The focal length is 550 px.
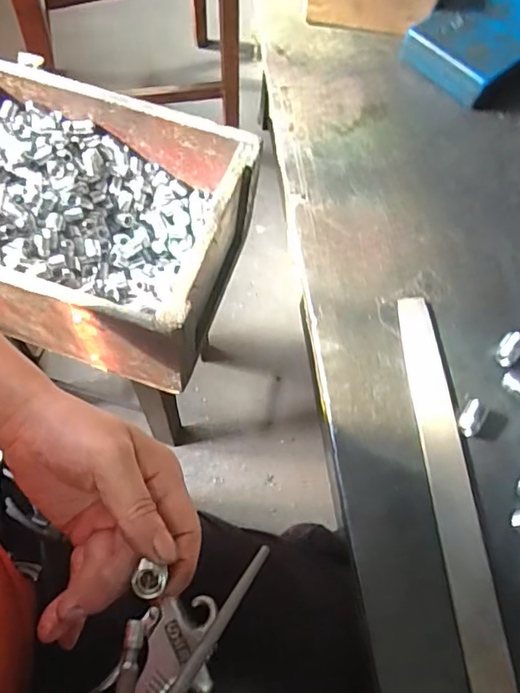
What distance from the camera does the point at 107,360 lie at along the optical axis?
1.818 ft

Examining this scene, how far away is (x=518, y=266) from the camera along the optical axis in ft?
1.42

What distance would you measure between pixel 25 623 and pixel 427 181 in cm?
44.0

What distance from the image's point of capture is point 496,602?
0.33 metres

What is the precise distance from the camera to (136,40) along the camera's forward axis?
1.38m

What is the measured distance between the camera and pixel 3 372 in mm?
285

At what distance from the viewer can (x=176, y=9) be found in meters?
1.29

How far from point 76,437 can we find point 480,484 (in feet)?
0.83

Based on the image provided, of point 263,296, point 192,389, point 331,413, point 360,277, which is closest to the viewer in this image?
point 331,413

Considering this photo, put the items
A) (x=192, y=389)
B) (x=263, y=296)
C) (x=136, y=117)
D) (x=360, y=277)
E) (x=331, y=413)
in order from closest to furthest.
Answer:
(x=331, y=413) < (x=360, y=277) < (x=136, y=117) < (x=192, y=389) < (x=263, y=296)

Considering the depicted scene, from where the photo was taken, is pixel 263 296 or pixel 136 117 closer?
pixel 136 117

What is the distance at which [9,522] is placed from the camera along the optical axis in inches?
14.65

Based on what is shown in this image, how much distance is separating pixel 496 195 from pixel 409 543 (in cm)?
28.7

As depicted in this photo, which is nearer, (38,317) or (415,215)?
(415,215)

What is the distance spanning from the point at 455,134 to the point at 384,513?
0.33m

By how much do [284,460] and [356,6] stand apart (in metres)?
0.67

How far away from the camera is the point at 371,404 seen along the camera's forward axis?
1.241 feet

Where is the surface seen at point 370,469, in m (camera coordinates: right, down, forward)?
(0.070, 0.080, 0.360)

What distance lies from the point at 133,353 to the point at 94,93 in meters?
0.28

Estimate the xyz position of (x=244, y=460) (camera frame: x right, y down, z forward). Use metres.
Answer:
(-0.031, 0.199, 0.946)

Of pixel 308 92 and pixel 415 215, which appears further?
pixel 308 92

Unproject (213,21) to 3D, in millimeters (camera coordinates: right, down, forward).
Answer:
(-119, -784, 1325)

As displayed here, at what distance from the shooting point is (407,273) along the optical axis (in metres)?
0.42
